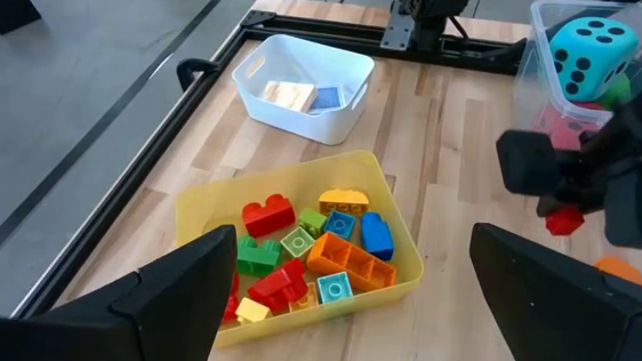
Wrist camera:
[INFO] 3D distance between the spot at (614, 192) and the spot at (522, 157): 7.3 cm.
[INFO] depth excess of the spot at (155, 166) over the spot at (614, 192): 27.9 cm.
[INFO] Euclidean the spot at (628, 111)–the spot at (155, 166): 57.5 cm.
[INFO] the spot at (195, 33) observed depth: 245.2 cm.
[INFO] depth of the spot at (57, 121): 199.4 cm.
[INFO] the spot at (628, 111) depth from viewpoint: 27.9 cm.
